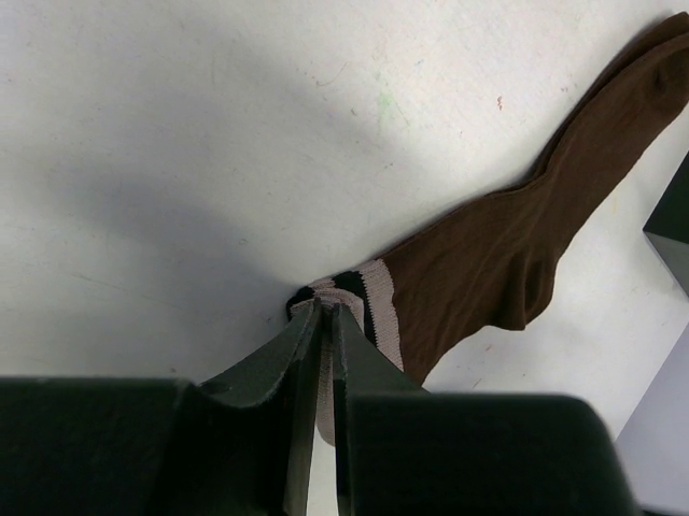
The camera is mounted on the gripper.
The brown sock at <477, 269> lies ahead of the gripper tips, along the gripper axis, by 47 millimeters.
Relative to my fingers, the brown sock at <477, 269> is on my right.
